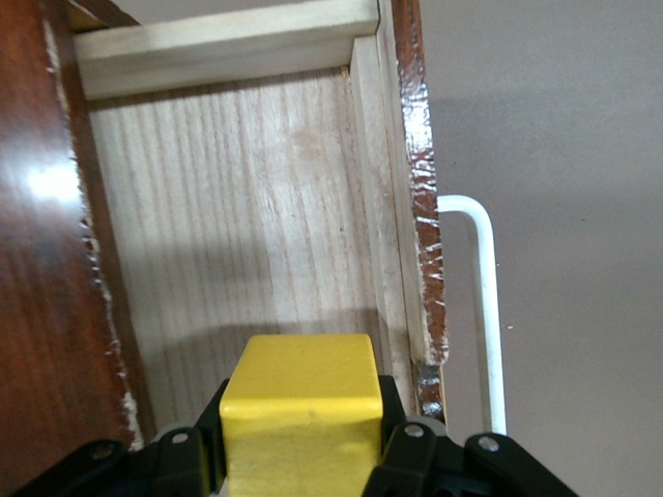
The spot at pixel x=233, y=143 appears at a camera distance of 20.2 cm.
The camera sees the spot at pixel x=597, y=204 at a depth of 31.9 cm.
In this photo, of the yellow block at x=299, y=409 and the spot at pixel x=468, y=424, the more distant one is the spot at pixel x=468, y=424.
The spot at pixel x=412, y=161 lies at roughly 13.6 cm from the camera.
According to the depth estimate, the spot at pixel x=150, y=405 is 14.7 cm from the camera.
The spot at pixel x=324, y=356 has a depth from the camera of 15.0 cm.
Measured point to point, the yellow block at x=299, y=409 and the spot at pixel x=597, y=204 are 30.9 cm apart.
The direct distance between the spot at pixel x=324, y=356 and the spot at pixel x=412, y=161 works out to 7.8 cm.
